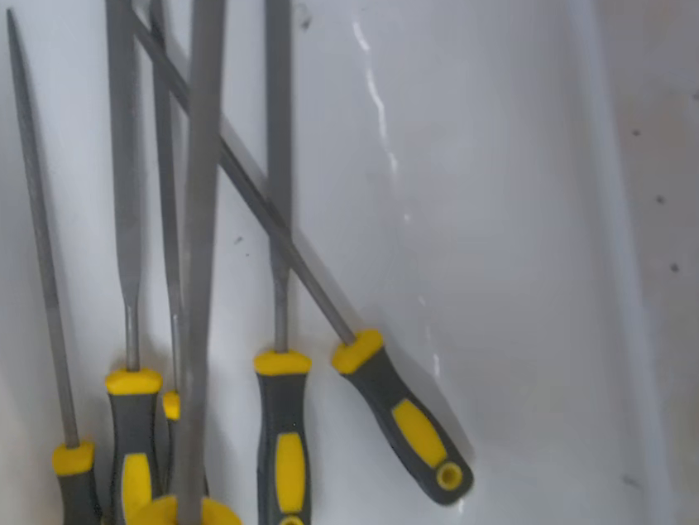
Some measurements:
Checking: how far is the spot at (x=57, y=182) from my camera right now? approximately 14.4 cm
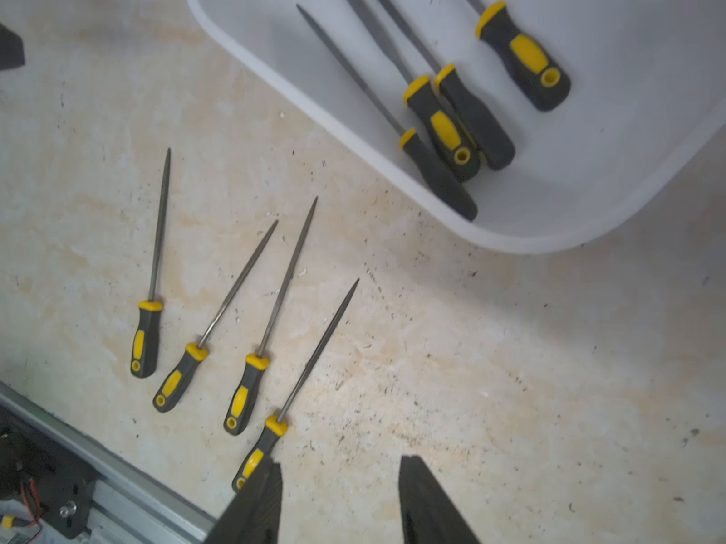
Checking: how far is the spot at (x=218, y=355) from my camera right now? approximately 23.2 cm
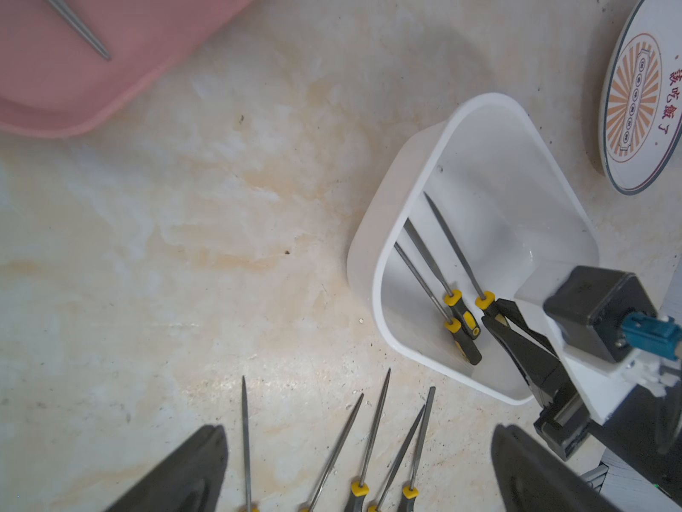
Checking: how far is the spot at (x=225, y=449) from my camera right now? approximately 9.6 cm
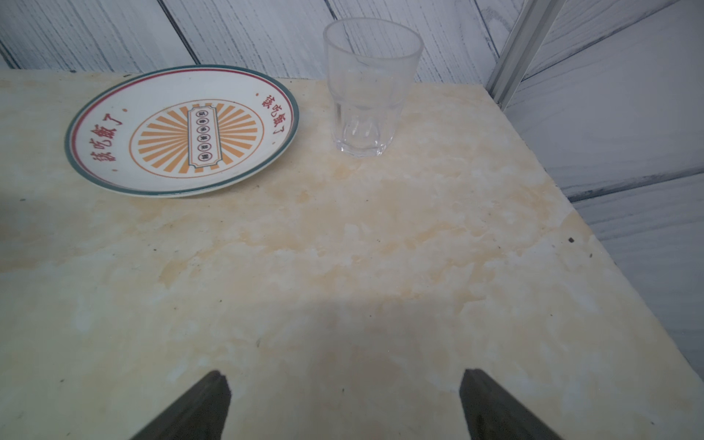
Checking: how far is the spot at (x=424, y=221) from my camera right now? approximately 20.8 cm
